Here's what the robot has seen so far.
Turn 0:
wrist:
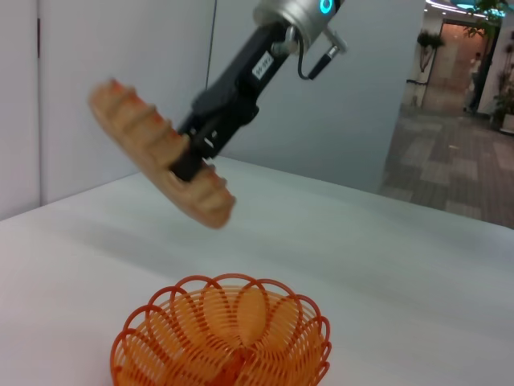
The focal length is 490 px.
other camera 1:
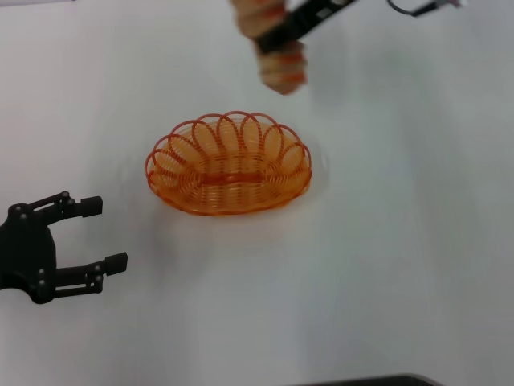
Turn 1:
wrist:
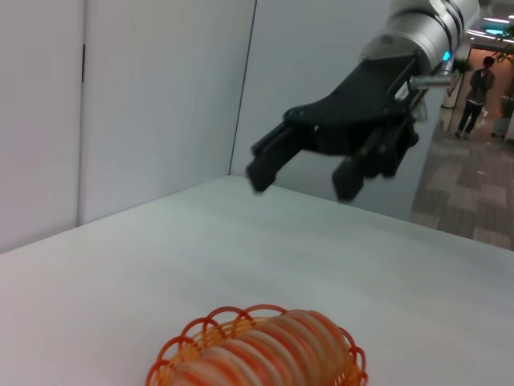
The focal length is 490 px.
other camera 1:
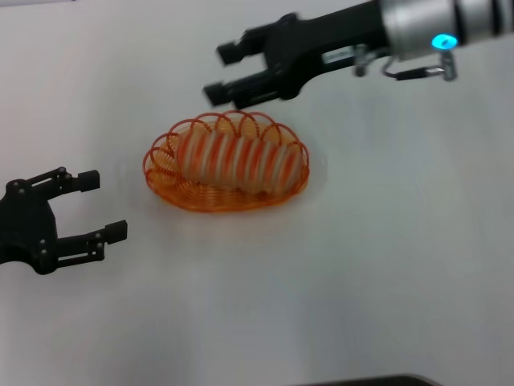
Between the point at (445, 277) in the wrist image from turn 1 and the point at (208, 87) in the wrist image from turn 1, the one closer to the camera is the point at (445, 277) in the wrist image from turn 1.
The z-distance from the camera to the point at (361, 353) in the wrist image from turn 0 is 0.391 m.
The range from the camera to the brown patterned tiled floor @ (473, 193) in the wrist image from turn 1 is 2.857 m.
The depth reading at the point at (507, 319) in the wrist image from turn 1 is 0.522 m.
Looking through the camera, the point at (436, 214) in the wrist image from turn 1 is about 2.376 m away.
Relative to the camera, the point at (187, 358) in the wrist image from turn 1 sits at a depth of 0.329 m.
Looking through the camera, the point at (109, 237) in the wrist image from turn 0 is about 0.525 m away.
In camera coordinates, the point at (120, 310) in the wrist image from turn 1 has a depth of 0.433 m.
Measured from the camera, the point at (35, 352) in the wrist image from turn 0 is 0.343 m away.
